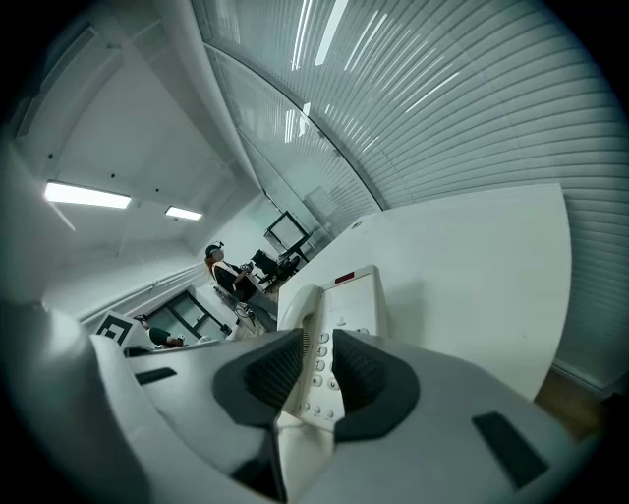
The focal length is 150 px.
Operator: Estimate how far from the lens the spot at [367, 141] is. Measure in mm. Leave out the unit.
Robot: 436
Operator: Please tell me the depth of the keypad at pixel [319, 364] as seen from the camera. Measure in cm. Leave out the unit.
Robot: 16.4
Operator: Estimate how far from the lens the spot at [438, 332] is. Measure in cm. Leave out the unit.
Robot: 13.2
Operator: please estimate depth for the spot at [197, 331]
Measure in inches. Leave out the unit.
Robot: 114.4
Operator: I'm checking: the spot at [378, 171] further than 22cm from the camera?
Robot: Yes.
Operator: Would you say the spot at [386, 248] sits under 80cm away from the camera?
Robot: Yes.
